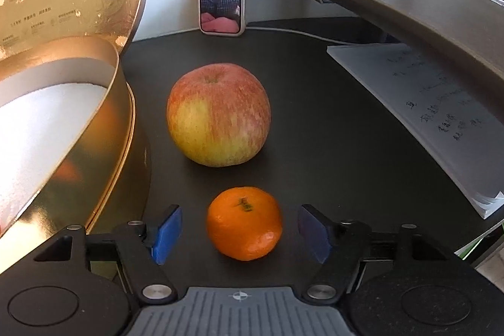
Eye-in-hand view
<question>Tell me the width of the red-yellow apple in the real world. In inches, please. Round it. Digits only.</question>
<answer>3</answer>
